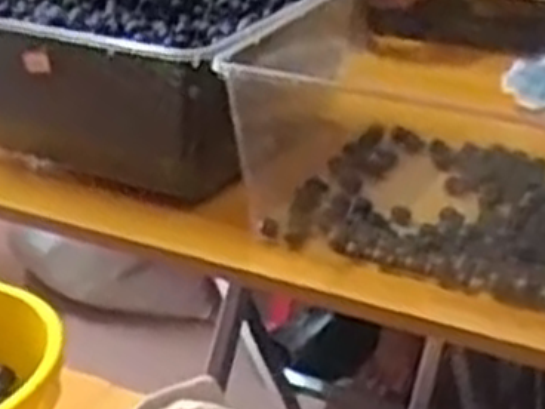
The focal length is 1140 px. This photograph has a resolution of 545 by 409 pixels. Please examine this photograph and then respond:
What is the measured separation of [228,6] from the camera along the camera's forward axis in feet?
3.571

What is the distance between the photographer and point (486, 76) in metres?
1.231

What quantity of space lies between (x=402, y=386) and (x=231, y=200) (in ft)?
1.769

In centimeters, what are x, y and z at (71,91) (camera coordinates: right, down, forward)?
(-16.9, -9.5, 95.1)

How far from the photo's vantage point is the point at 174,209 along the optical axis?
0.929 metres

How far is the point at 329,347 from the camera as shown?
4.567ft

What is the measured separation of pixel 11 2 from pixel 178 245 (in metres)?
0.278

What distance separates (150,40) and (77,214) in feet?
0.512

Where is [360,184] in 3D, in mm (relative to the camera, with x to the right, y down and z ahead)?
(76, -17, 1000)

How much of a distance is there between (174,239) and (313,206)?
115 mm

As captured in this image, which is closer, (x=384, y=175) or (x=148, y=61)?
(x=148, y=61)

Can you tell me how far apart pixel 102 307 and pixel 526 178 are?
3.007 ft

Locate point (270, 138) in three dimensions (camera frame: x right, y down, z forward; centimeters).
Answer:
(-0.3, -6.6, 113.8)

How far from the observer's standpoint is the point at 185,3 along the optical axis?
1115mm

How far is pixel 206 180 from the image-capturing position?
3.110ft

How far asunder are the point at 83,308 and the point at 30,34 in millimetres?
938

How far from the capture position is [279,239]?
2.892ft

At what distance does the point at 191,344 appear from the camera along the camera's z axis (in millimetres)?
1798

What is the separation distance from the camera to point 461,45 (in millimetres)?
1287
